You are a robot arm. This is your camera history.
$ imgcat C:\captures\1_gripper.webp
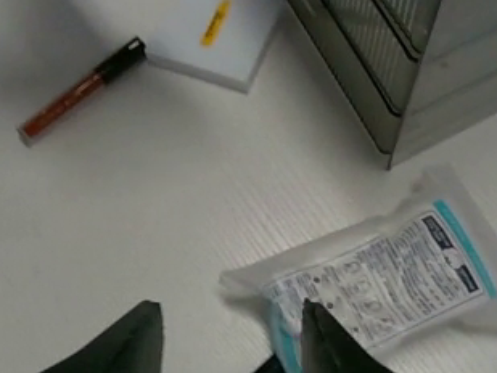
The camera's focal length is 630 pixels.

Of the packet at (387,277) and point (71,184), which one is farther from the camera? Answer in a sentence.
Point (71,184) is further away.

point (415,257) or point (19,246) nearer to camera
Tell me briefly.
Going with point (415,257).

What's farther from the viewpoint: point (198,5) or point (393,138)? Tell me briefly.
Looks like point (198,5).

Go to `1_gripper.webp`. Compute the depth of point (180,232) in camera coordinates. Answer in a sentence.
Its depth is about 0.395 meters.

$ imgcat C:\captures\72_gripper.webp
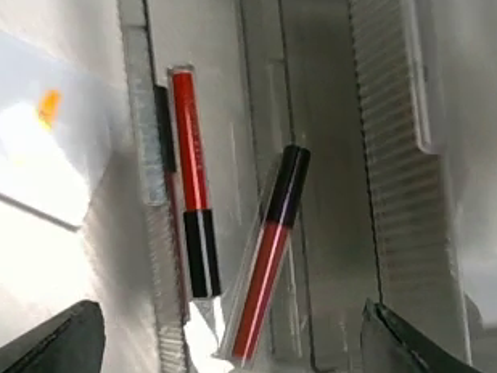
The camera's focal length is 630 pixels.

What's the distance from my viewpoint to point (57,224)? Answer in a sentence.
Point (57,224) sits about 0.320 meters away.

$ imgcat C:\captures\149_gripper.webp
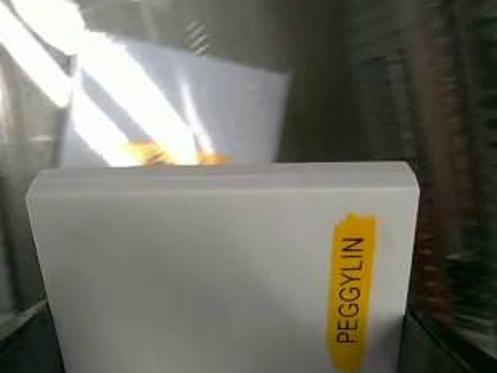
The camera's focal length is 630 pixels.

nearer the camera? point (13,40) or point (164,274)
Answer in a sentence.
Pretty sure it's point (164,274).

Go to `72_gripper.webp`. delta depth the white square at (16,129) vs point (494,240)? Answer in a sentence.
I'd say 0.078 meters.

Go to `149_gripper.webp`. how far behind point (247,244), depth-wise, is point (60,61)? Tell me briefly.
About 0.103 meters.

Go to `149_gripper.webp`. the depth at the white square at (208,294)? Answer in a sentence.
I'd estimate 0.130 meters.

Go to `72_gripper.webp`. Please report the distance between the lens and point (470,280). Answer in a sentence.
I'd estimate 0.228 meters.

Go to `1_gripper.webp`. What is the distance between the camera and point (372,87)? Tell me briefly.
Depth: 0.378 meters.

